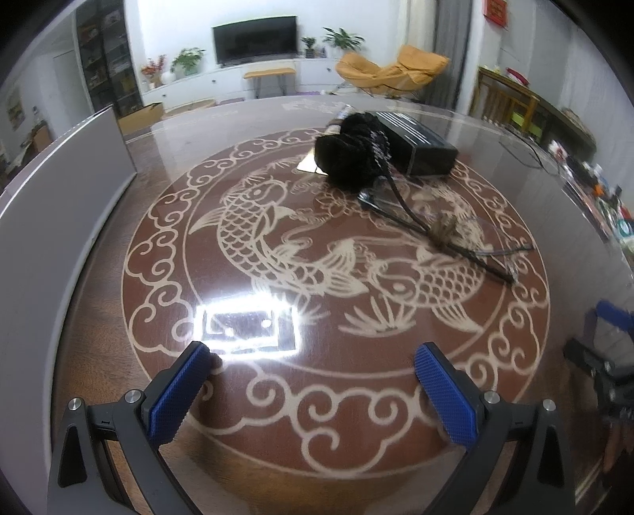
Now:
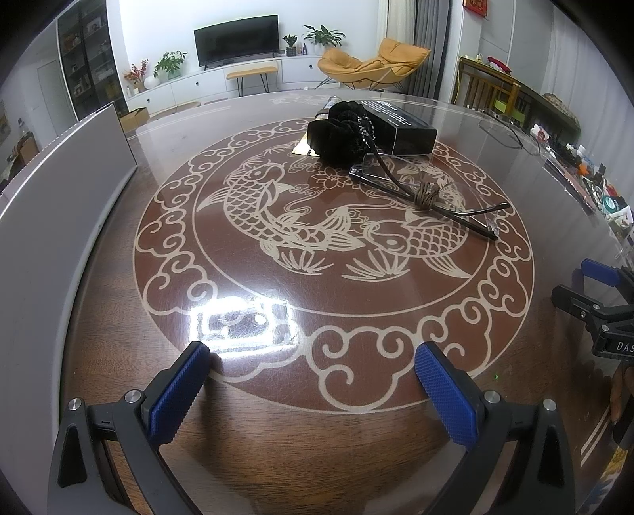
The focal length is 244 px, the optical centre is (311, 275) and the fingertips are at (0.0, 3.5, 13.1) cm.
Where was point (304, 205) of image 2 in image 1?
[304, 236]
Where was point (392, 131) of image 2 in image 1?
[409, 149]
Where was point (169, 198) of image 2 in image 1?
[163, 214]
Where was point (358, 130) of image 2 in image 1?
[371, 149]
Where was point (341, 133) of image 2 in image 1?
[352, 152]
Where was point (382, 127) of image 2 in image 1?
[398, 144]
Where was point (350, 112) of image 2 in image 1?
[364, 126]
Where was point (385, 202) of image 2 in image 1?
[396, 235]
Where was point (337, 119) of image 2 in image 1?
[348, 135]
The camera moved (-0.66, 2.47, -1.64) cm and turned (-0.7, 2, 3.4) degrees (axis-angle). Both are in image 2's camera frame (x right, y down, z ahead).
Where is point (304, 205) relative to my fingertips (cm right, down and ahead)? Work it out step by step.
Same point in image 1: (304, 236)
Lens distortion: small
Without the rotation = (304, 236) rotated by (0.7, -2, -3.4) degrees = (293, 234)
Parallax in y = 234 - 205 = 29 px
Pixels from centre = 234 - 275 = -41 px
Depth = (focal length * move down - pixels from centre * move ahead) / parallax = (244 * 2.47 - (-41) * (-1.64)) / 29 = (602.68 - 67.24) / 29 = 535.44 / 29 = 18.5 cm
Right of the camera: about -0.6 cm
Down from the camera: about -5.5 cm
Offset = (right, down, depth) - fingertips = (-0.6, -5.5, 18.5) - (0.0, 3.5, 13.1) = (-0.6, -9.0, 5.4) cm
Would closing now pinch that exact spot? no
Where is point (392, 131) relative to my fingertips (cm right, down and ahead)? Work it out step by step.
Same point in image 1: (409, 149)
Lens distortion: too large to triangulate
Estimated depth: about 19.9 cm
Right of the camera: about 7.9 cm
Down from the camera: about -14.1 cm
Offset = (right, down, depth) - fingertips = (7.9, -14.1, 19.9) - (0.0, 3.5, 13.1) = (7.9, -17.6, 6.8) cm
Would closing now pinch that exact spot? no
